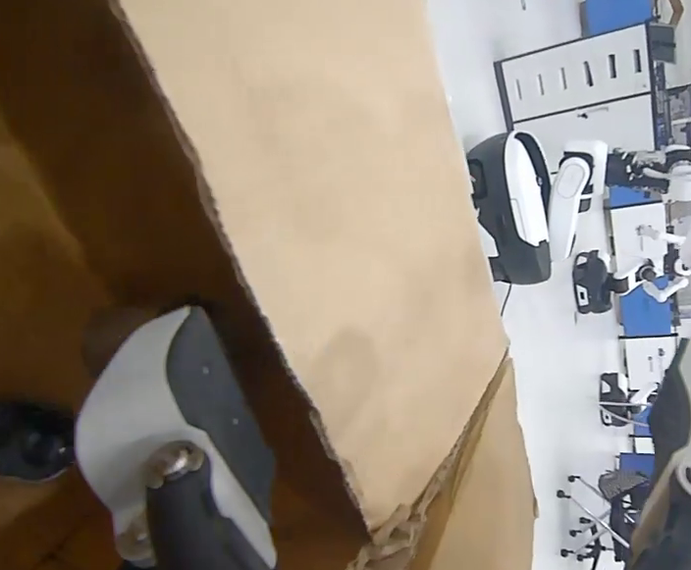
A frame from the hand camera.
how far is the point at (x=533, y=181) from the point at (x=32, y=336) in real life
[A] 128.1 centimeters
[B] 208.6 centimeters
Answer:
[B] 208.6 centimeters
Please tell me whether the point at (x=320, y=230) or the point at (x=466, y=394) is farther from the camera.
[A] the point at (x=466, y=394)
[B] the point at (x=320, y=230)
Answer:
[A] the point at (x=466, y=394)
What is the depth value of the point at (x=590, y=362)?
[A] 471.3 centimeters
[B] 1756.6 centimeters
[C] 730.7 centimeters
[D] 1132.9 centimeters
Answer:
[A] 471.3 centimeters
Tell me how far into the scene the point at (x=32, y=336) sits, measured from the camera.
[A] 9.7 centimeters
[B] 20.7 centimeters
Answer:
[B] 20.7 centimeters
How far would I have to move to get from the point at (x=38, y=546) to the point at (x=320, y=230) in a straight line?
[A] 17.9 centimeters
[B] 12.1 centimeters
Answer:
[A] 17.9 centimeters
